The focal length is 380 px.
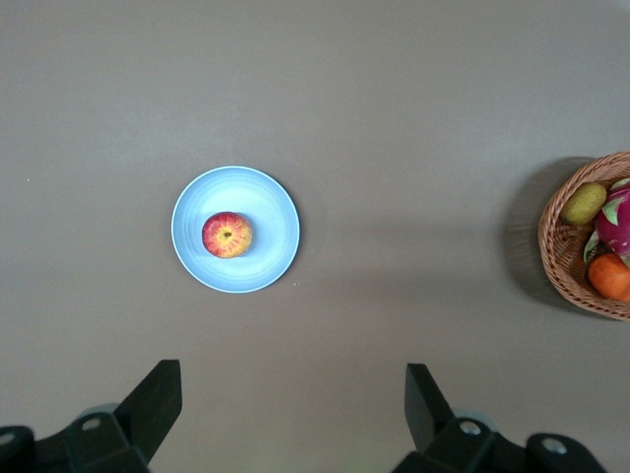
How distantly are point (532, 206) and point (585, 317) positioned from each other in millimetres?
219

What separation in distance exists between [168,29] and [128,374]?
0.56m

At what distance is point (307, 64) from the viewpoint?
0.58 meters

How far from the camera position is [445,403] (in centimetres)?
12.1

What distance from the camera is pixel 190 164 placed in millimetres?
601

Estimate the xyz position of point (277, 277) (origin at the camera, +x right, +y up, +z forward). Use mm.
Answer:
(-65, -58, 603)

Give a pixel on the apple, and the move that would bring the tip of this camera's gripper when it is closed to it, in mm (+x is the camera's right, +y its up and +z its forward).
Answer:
(227, 235), offset (-121, 71, 391)

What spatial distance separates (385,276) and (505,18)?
439mm

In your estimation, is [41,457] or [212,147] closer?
[41,457]

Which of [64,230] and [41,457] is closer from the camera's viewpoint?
[41,457]

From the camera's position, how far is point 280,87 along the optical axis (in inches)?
23.11

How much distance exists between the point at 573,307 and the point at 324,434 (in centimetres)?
48.2

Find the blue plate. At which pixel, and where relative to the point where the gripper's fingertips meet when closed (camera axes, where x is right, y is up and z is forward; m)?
(275,248), offset (-0.058, 0.049, 0.448)

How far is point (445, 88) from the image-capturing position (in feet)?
1.94

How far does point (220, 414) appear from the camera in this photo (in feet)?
2.18

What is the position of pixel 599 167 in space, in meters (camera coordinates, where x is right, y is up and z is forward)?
(0.413, 0.108, 0.554)

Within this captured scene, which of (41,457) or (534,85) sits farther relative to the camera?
(534,85)

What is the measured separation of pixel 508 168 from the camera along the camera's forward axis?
61.0 cm

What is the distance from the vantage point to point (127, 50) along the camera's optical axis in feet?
1.89
